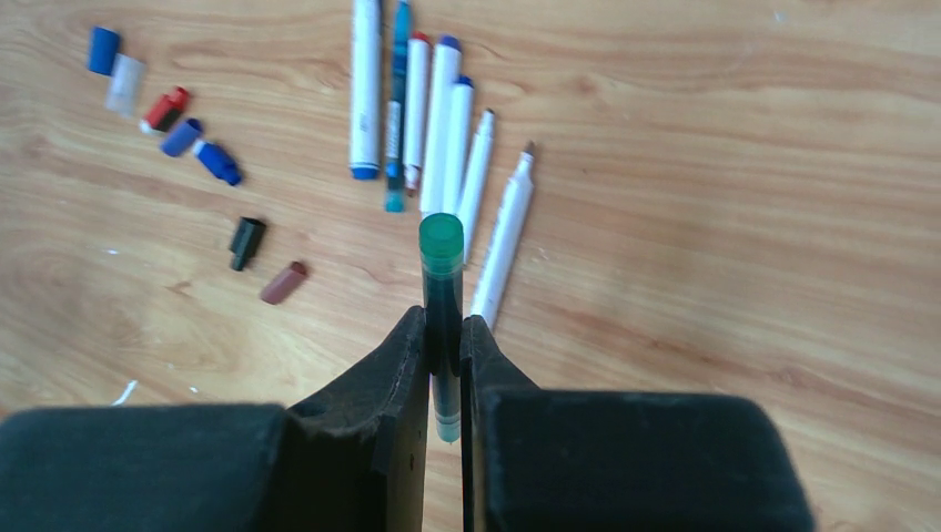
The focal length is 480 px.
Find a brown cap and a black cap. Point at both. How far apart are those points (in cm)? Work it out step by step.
Brown cap: at (292, 276), depth ≈ 28.5 cm
Black cap: at (246, 238), depth ≈ 29.2 cm
Offset across the image ≈ 3.8 cm
Depth offset = 29.2 − 28.5 = 0.7 cm
Distance = √(offset across the image² + depth offset²) = √(3.8² + 0.7²) = 3.9 cm
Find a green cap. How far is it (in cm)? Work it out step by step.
Location: (439, 229)
Edges: (441, 213), (441, 276)
Apparent span = 276 − 213 = 63 px
True span ≈ 1.4 cm
Depth = focal length × true span / apparent span = 480 × 1.4 / 63 = 10.7 cm
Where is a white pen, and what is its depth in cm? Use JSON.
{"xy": [507, 227], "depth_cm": 23.6}
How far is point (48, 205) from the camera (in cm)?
38.0
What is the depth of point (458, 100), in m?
0.24
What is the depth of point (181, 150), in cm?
32.2
